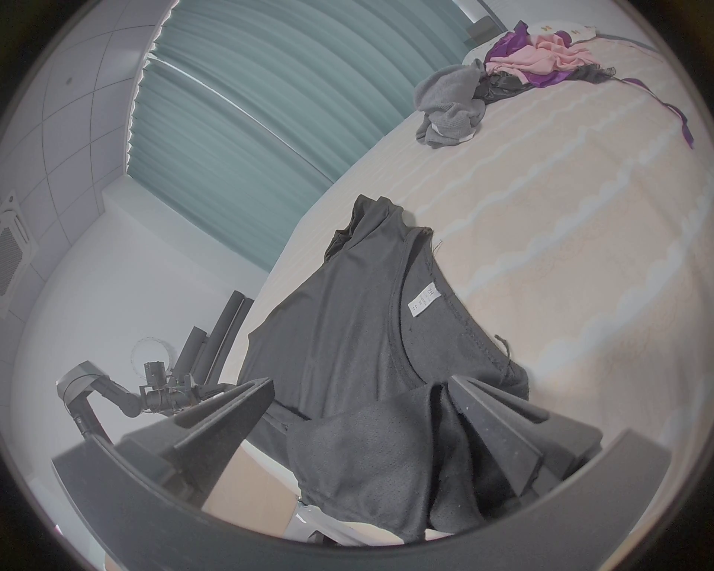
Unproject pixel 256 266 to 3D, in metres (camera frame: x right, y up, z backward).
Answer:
(-1.412, 0.272, -2.543)

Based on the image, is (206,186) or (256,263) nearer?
(206,186)

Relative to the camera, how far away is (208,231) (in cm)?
204.8

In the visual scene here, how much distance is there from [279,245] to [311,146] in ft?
4.180

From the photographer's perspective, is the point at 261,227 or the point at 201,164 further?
the point at 261,227

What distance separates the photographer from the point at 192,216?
6.080 feet

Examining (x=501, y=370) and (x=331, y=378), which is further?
(x=331, y=378)

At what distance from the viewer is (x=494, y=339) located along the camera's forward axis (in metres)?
0.107

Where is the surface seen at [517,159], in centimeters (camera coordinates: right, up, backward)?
(18.5, 14.5, -15.6)

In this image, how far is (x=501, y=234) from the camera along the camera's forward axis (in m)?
0.138

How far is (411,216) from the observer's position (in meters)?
0.257

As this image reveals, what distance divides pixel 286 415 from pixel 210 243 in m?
2.707

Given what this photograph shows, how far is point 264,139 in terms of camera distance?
1297mm

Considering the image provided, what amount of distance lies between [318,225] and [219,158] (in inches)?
65.00

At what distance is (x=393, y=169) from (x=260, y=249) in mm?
2333

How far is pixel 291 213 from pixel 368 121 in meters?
1.163

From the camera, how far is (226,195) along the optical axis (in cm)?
171.7

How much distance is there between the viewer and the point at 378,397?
14.0cm

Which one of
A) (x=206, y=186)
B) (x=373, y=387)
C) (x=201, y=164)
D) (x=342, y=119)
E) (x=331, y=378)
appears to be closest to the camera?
(x=373, y=387)

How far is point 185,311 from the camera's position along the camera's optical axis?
169.8 cm

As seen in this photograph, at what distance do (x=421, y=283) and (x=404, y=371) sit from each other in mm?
82

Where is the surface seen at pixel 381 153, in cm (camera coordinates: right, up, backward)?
(10.5, 54.8, -70.0)

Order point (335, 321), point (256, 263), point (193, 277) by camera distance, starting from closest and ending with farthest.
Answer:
point (335, 321)
point (193, 277)
point (256, 263)
